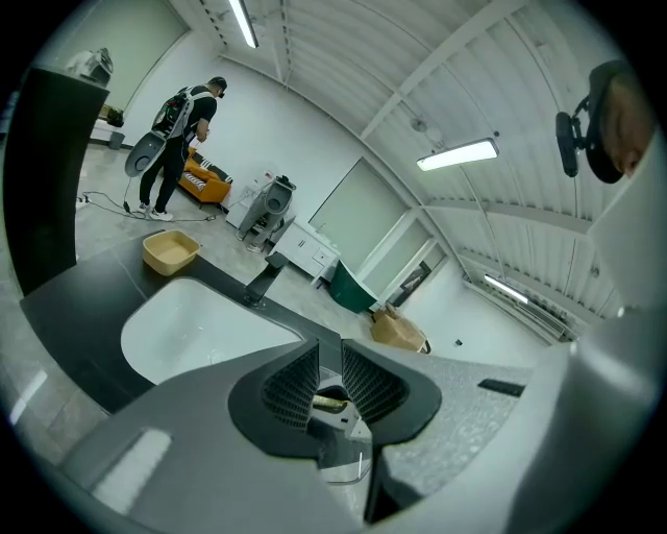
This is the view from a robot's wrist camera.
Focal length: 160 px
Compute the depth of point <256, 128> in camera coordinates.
230.4 cm
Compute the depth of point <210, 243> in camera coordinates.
173.8 cm
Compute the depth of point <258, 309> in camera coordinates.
47.2 cm
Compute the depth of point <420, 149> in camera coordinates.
194.7 cm
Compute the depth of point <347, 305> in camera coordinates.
307.9 cm
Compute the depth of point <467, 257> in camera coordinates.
322.1 cm
